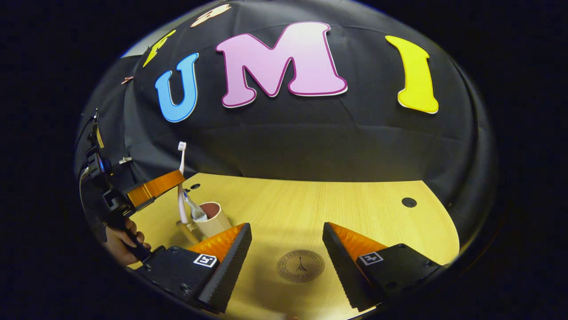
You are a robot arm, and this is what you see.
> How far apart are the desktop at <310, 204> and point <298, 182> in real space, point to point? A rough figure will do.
137 mm.
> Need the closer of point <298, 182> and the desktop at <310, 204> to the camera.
The desktop at <310, 204>.
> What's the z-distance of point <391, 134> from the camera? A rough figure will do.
320 mm.
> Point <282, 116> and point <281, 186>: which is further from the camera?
Point <281, 186>.
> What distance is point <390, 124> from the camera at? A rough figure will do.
306 mm.
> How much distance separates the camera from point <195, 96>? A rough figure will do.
381 mm.
